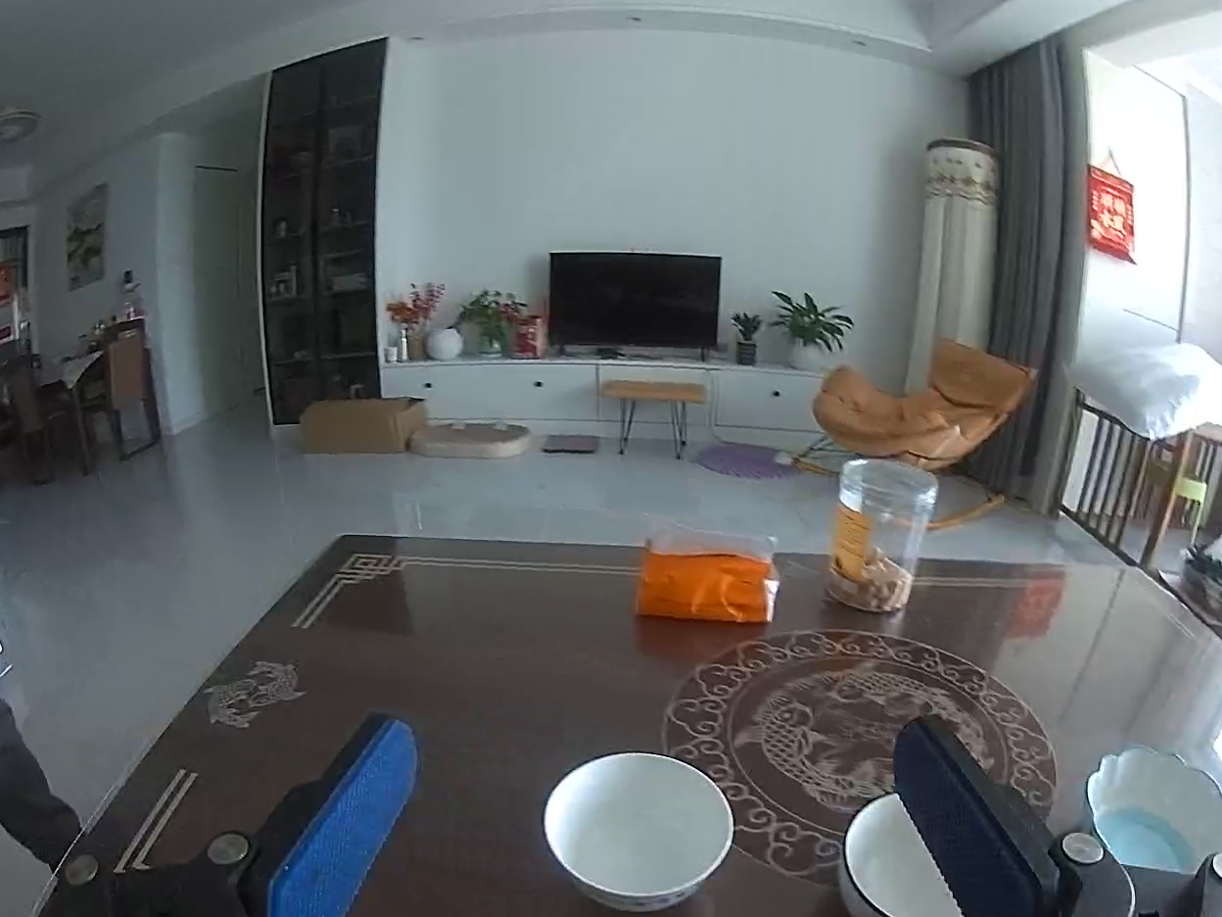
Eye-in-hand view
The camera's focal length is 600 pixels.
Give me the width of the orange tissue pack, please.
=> About 9.1 cm.
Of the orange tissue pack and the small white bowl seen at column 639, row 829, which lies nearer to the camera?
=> The small white bowl.
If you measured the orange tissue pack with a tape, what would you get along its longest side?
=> About 14.6 cm.
